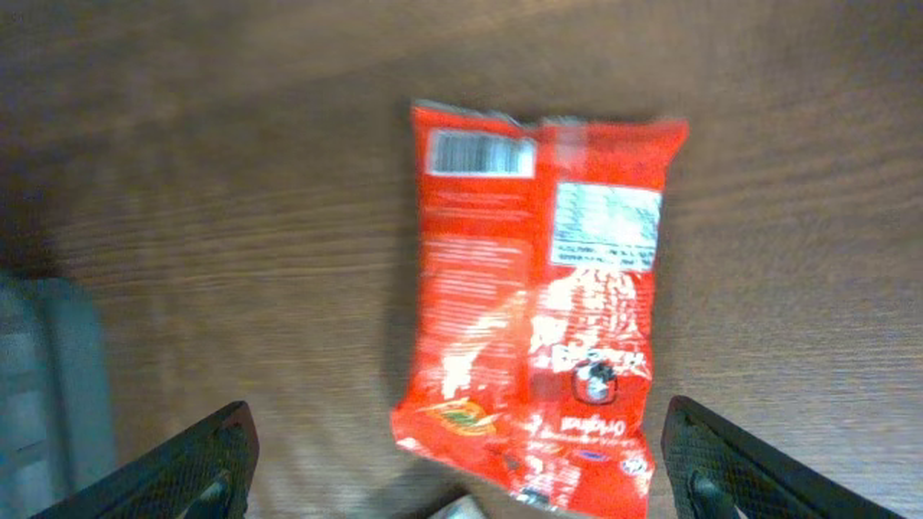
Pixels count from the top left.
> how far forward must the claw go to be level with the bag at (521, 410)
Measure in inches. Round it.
~3 in
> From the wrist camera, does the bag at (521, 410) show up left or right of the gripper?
right
